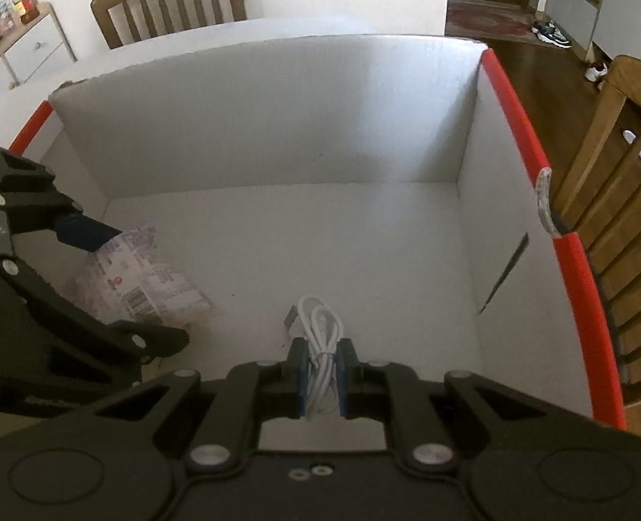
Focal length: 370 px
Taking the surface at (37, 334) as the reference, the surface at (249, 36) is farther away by 318 mm.
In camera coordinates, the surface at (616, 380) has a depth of 76 mm.
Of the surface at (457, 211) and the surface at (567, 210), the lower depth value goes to the surface at (457, 211).
